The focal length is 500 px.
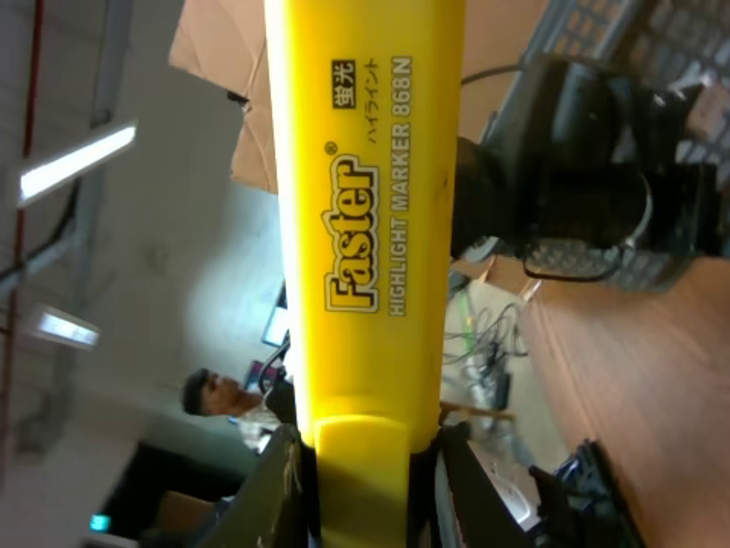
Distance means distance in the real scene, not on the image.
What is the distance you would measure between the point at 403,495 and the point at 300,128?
6.1 centimetres

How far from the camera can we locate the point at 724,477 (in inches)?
20.08

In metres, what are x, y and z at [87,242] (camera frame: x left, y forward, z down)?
(2.425, 4.354, -0.272)

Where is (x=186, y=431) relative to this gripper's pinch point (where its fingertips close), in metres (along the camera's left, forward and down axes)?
(1.806, 4.929, 1.559)

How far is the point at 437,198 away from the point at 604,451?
75.3 centimetres

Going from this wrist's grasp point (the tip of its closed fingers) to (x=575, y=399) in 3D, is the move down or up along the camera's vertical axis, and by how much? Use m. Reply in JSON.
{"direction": "down", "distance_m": 0.172}

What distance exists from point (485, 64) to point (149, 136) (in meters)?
3.735

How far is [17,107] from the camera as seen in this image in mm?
3479

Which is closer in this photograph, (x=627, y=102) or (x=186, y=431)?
(x=627, y=102)

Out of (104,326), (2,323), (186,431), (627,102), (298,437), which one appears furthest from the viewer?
(186,431)

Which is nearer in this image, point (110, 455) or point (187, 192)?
point (187, 192)

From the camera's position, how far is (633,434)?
0.652 meters

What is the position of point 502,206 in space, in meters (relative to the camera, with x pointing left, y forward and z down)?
(-0.094, 0.333, -0.046)

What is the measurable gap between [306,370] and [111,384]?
5.479m

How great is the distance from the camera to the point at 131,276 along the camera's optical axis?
4485 millimetres

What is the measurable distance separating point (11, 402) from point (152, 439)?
1.291 meters

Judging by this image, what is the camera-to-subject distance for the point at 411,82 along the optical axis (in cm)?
6.1

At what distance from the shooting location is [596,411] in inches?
29.04

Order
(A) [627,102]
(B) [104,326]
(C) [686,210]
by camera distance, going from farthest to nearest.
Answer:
(B) [104,326]
(C) [686,210]
(A) [627,102]

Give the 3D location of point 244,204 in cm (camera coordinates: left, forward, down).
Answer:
(103.7, 427.1, -59.4)

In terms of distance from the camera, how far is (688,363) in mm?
613

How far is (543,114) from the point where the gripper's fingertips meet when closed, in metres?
0.285

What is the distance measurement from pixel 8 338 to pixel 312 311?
203.26 inches

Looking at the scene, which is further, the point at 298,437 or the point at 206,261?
the point at 206,261

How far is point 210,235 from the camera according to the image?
14.314 ft

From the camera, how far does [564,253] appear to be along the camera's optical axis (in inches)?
13.71

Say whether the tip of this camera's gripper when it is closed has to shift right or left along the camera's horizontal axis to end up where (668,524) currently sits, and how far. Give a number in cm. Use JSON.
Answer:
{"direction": "right", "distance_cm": 34.4}
